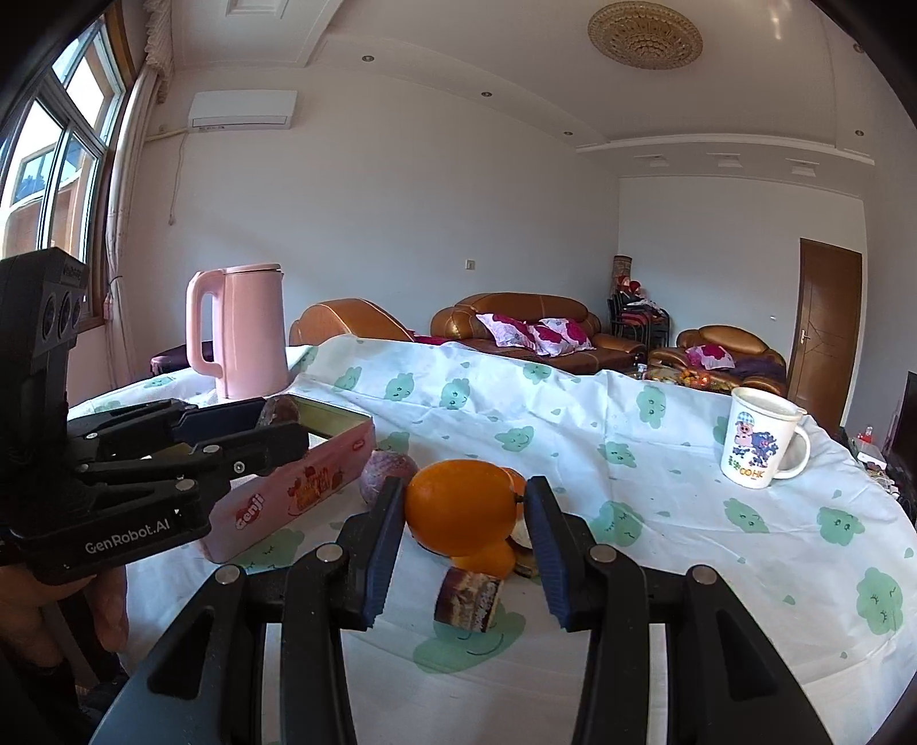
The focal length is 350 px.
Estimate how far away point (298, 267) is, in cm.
220.5
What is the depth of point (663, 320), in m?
3.711
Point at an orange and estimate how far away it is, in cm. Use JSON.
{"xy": [459, 505], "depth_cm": 10.5}
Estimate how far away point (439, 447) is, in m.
0.378
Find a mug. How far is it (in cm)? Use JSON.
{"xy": [762, 425], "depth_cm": 27.0}
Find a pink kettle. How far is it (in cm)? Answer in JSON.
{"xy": [250, 337], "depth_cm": 47.7}
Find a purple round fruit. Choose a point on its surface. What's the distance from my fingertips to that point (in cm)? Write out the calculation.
Where the fingertips would meet: at (466, 491), depth ≈ 12.9 cm
Purple round fruit: at (383, 464), depth ≈ 25.2 cm
Ahead = object depth - fingertip depth = 25.2 - 12.9 = 12.3 cm
Right of the fingertips ≈ -6.0 cm
Down from the fingertips ≈ 1.5 cm
Total distance = √(ahead² + right² + down²) = √(12.3² + (-6.0)² + 1.5²) = 13.8 cm
